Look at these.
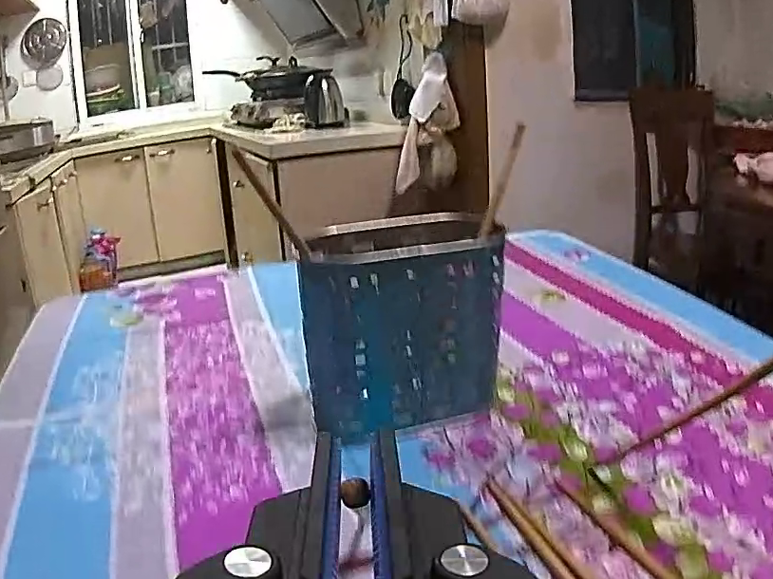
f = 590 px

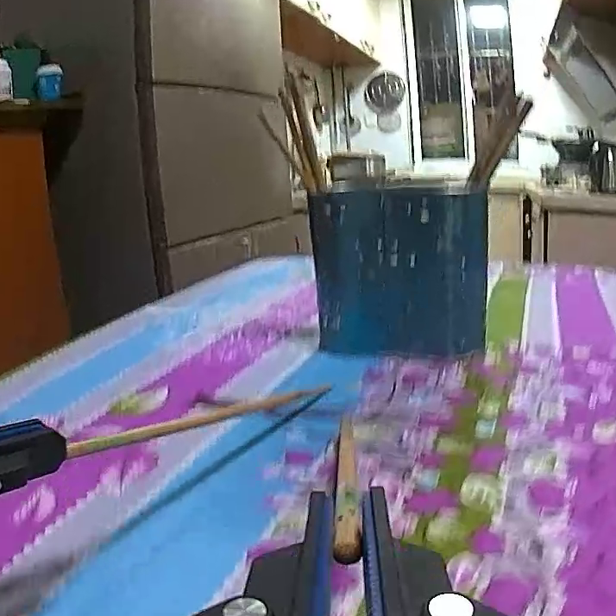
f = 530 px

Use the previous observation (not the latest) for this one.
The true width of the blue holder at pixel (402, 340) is 140 mm.
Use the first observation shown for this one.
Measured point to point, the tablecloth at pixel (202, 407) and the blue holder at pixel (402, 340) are 187 mm apart.
